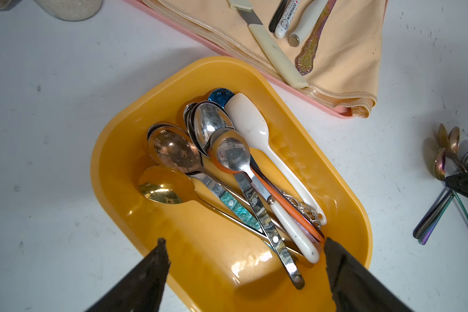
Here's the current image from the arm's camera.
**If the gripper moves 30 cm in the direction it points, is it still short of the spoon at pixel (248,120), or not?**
no

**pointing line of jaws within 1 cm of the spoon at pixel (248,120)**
no

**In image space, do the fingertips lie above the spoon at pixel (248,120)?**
no

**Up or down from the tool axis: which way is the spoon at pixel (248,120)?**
up

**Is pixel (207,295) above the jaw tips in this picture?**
no

